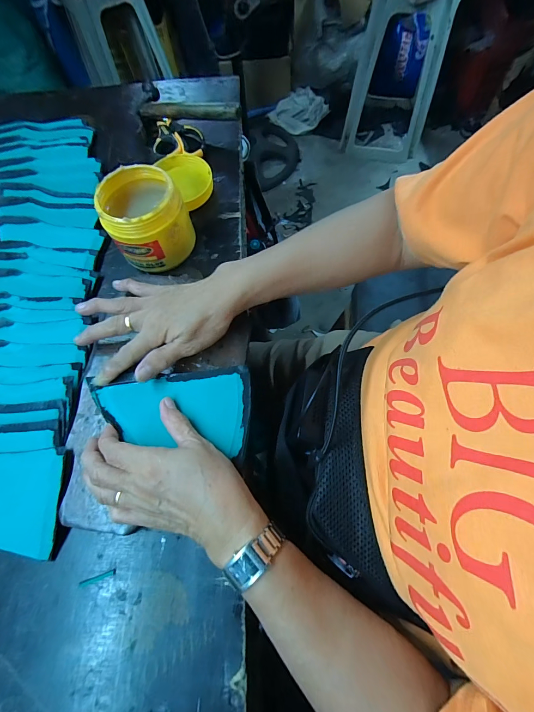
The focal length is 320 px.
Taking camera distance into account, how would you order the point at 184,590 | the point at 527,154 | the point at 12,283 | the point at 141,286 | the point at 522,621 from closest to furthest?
the point at 522,621 → the point at 527,154 → the point at 184,590 → the point at 141,286 → the point at 12,283

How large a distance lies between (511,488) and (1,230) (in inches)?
24.27

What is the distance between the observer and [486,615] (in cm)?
15.7

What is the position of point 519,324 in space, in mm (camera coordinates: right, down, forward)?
(139, -17, 175)

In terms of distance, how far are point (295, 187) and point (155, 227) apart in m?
1.260

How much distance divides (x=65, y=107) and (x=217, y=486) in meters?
0.699

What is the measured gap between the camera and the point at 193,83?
56.4 centimetres

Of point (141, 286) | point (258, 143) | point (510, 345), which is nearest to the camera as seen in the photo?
point (510, 345)

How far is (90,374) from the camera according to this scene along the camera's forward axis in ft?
1.109

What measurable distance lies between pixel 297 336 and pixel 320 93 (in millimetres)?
1284

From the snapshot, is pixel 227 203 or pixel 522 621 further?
pixel 227 203

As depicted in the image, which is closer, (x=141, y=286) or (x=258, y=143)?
(x=141, y=286)

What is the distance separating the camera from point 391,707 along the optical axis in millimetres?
199

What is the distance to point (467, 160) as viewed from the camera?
0.243m

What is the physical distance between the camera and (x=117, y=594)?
0.276 meters

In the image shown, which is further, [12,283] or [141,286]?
[12,283]

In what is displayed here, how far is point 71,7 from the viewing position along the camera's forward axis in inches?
48.22

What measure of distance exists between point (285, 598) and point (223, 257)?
363 mm

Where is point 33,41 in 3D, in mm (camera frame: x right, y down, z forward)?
(-950, -1278, 1290)

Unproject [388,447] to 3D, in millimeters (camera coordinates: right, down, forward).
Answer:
(90, 68, 234)

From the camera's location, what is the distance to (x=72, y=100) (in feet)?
1.858

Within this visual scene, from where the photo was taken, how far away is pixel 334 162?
146.4 centimetres

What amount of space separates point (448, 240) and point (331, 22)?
1746mm
